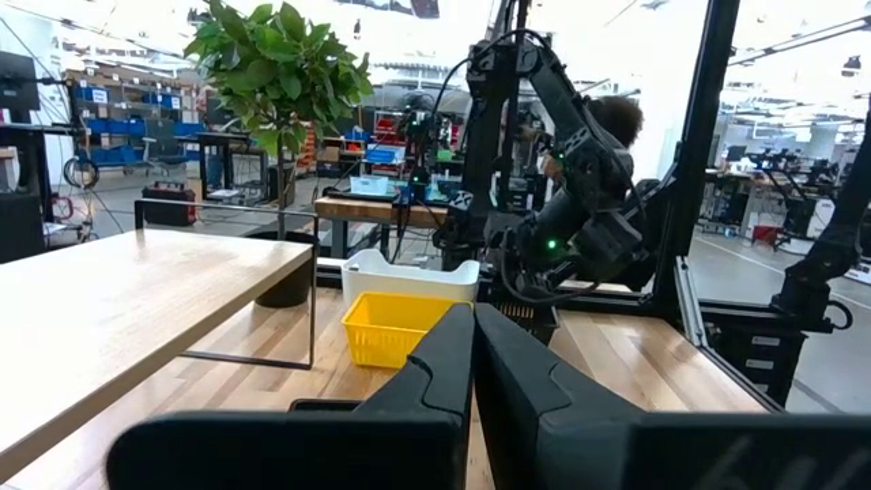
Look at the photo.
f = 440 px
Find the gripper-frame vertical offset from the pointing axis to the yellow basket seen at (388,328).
201 millimeters down.
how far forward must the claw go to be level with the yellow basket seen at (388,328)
Approx. 343 millimeters.
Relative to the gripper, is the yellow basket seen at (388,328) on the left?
Yes
